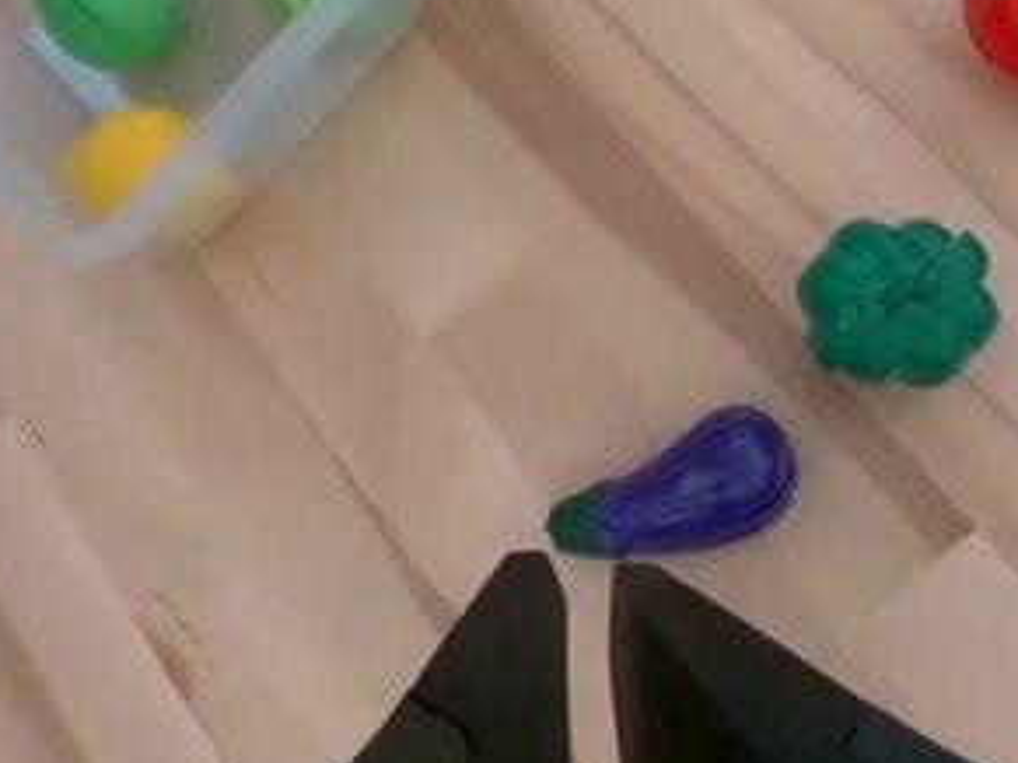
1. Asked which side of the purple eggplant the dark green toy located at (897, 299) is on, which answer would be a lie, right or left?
left
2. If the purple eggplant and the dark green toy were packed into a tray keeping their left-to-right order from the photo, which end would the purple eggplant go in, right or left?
left
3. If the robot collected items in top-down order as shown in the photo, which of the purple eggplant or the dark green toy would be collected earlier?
the dark green toy
